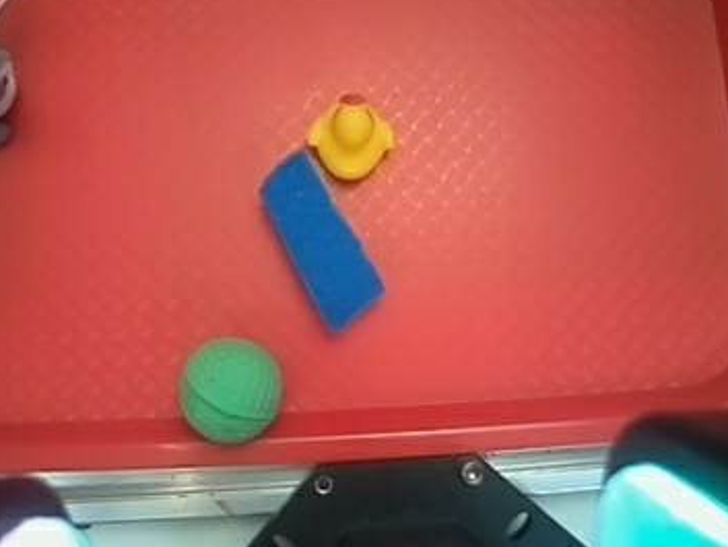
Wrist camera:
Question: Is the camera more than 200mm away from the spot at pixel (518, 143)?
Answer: yep

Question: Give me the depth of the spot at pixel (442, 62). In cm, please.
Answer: It's about 30.5cm away.

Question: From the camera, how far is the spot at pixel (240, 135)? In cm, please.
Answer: I'd estimate 29.9cm.

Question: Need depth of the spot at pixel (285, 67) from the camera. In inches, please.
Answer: Roughly 11.9in.

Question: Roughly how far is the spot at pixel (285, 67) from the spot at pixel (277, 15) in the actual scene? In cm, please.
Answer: 2.5cm

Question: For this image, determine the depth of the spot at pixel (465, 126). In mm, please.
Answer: 303mm or so.

